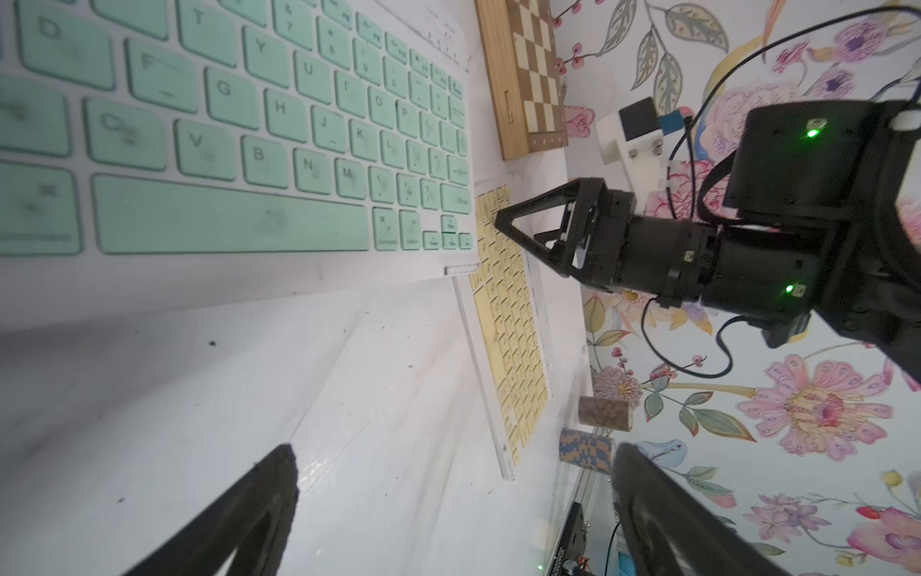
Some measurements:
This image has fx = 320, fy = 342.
In this wrist-cam shot, is the mint green keypad at (81, 58) on the left or the right side of the fingers? Answer in a sentence.
=> Compared with the jaws, the mint green keypad at (81, 58) is off to the left.
Q: lateral offset of the mint-green-keyed slim keyboard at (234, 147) from the end effector's fingertips. (in cm) Answer in a sentence.
=> For the fingers to line up with the mint-green-keyed slim keyboard, the hand should shift 7.0 cm to the left.
Tell me the along-axis distance from the gripper's tips to the mint green keypad at (81, 58). (in cm) Answer in a sentence.
=> Along where the gripper points, the separation between its tips and the mint green keypad at (81, 58) is 2.8 cm.
Calculate the tool-frame translation, excluding approach, that aligns the gripper with the chessboard at (516, 22). (in cm) Answer in a sentence.
=> Depth aside, aligning with the chessboard at (516, 22) needs a move of 5.2 cm to the right and 15.0 cm up.
